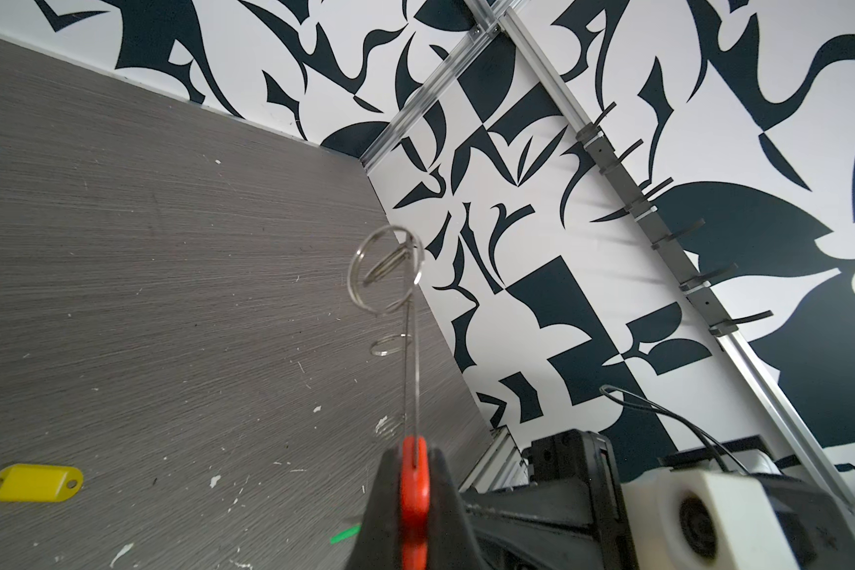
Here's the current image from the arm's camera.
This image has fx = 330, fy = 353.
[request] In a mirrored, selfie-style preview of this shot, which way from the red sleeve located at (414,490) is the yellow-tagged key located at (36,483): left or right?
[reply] right
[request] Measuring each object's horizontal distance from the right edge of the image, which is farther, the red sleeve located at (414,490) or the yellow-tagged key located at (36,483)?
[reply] the yellow-tagged key
